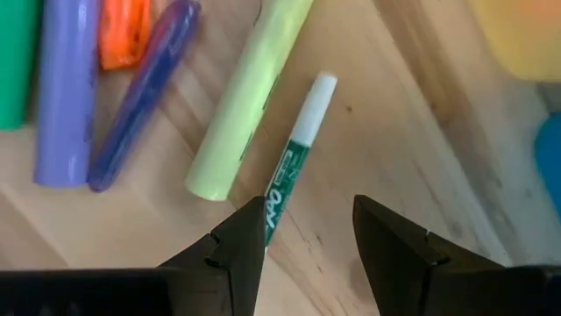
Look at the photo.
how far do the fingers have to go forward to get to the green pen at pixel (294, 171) About 16 mm
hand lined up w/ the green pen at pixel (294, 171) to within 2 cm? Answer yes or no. Yes
